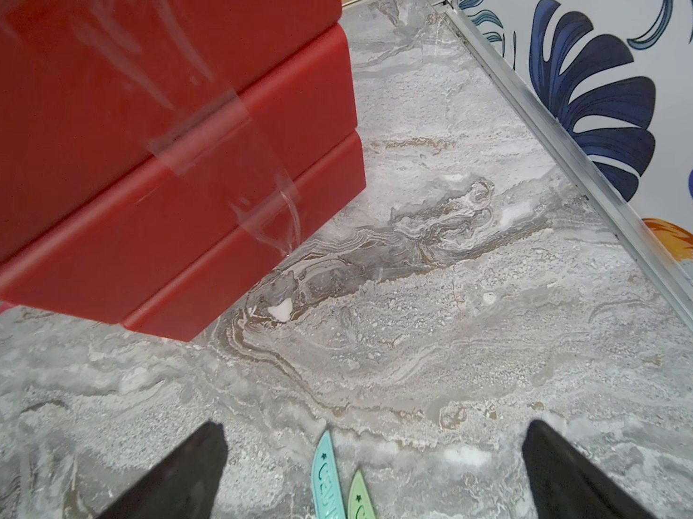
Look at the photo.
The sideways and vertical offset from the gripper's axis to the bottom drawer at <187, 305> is 140 mm left and 43 mm down.
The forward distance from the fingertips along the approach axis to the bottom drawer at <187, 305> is 131 mm.
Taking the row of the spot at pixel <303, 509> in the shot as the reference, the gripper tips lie above it.
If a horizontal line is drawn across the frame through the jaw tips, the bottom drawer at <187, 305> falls above it.
